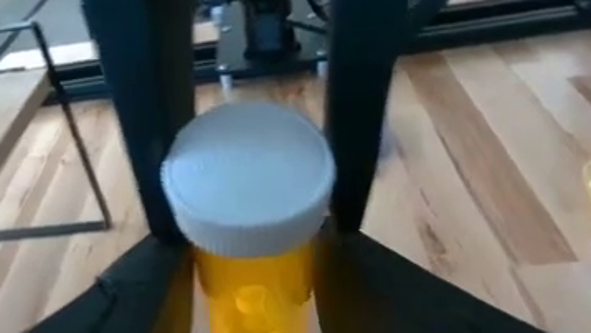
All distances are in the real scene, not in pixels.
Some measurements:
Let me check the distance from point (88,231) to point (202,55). 11.4 in
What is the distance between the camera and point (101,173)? 19.3 in
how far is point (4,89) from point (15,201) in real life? 7.1 in
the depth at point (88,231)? 16.8 in
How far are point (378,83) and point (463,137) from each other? 15.7 in
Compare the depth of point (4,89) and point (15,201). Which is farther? Point (15,201)
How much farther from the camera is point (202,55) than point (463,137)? 6.2 in
